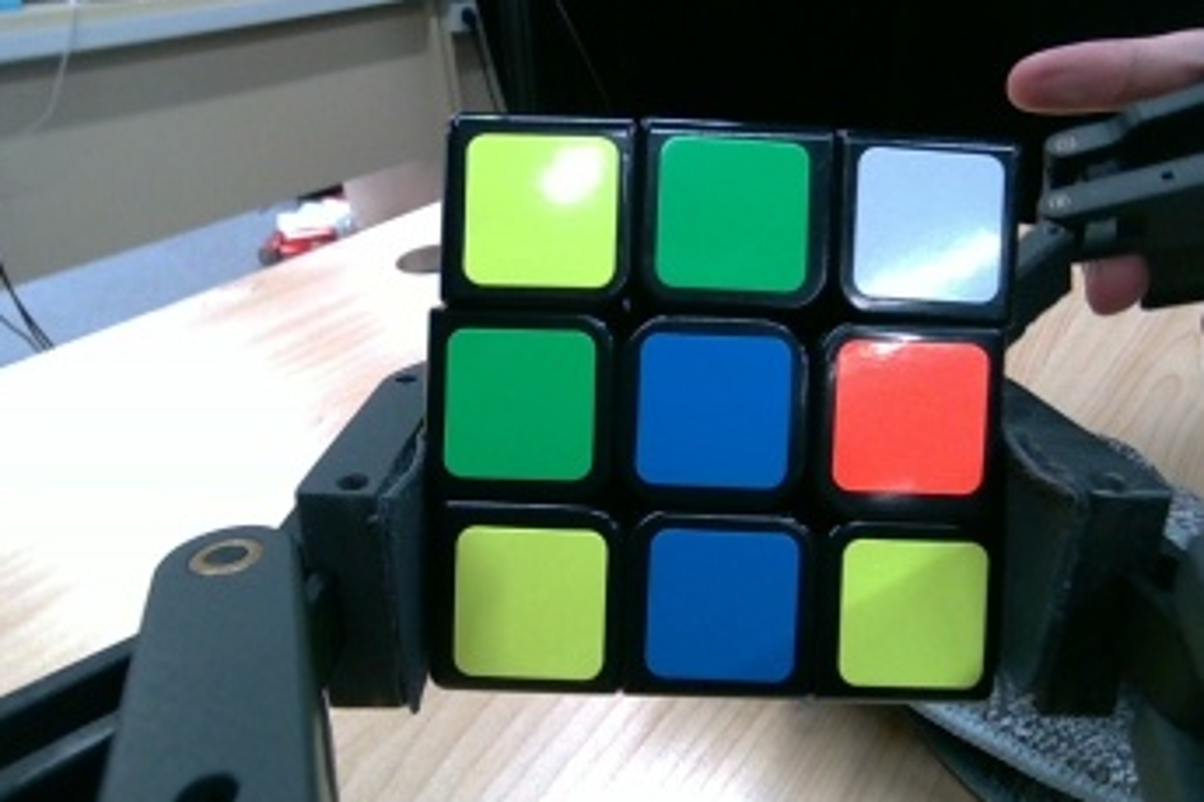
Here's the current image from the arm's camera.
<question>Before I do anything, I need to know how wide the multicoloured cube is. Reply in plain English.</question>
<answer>Just about 6.1 cm.</answer>
